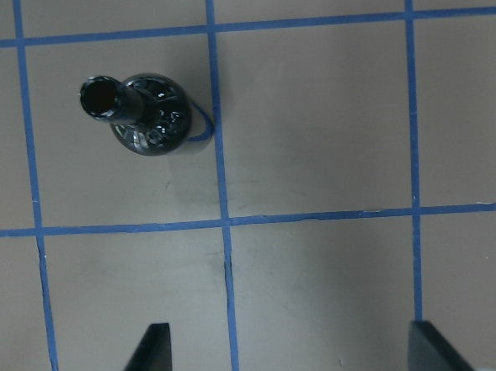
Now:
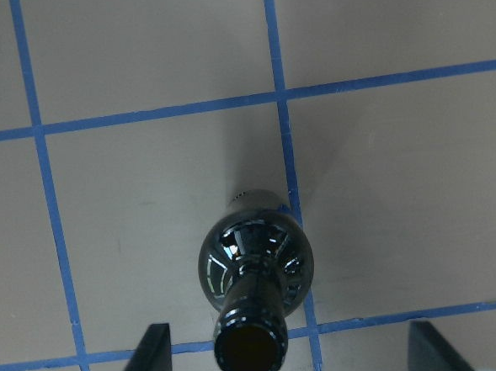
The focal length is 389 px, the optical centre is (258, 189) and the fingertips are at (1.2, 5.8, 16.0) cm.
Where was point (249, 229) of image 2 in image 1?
[148, 81]
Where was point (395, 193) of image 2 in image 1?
[297, 114]
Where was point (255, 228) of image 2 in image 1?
[153, 82]
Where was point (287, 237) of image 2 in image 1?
[174, 97]
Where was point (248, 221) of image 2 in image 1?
[149, 78]
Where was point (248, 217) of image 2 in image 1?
[148, 77]
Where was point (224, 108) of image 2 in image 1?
[165, 35]
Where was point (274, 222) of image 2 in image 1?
[171, 86]
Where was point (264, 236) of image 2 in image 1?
[157, 89]
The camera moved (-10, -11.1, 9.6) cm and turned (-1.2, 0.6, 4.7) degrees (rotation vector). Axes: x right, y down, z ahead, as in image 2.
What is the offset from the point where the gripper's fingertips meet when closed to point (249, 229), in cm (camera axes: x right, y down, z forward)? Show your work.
Match in image 1: (148, 81)
Lens distortion: small
Corrected for the turn = (148, 81) rotated by (1.2, -0.6, -4.7) degrees = (134, 81)
Shift in y = 81 − 229 = -148 px
Pixels from centre = 81 − 189 = -108 px
Depth = (focal length × move down − pixels from centre × move ahead) / shift = (389 × (-11.1) − (-108) × 9.6) / (-148) = (-4317.9 − (-1036.8)) / (-148) = -3281.1 / (-148) = 22.2 cm
Right of the camera = (x − centre x) × depth / focal length = (249 − 258) × 22.2 / 389 = -0.5 cm
Down from the camera = (y − centre y) × depth / focal length = (229 − 189) × 22.2 / 389 = 2.3 cm
From the fingertips = (right, down, depth) − fingertips = (-0.5, 2.3, 22.2) − (1.2, 5.8, 16.0) = (-1.7, -3.5, 6.2) cm
Between the fingers? no
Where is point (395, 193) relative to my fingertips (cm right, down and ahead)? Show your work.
Match in image 1: (297, 114)
Lens distortion: small
Corrected for the turn = (297, 114) rotated by (1.2, -0.6, -4.7) degrees = (286, 103)
Shift in x = 286 − 395 = -109 px
Pixels from centre = 286 − 258 = 28 px
Depth = (focal length × move right − pixels from centre × move ahead) / shift = (389 × (-10) − 28 × 9.6) / (-109) = (-3890 − 268.8) / (-109) = -4158.8 / (-109) = 38.2 cm
Right of the camera = (x − centre x) × depth / focal length = (395 − 258) × 38.2 / 389 = 13.5 cm
Down from the camera = (y − centre y) × depth / focal length = (193 − 189) × 38.2 / 389 = 0.4 cm
From the fingertips = (right, down, depth) − fingertips = (13.5, 0.4, 38.2) − (1.2, 5.8, 16.0) = (12.3, -5.4, 22.2) cm
Between the fingers? no
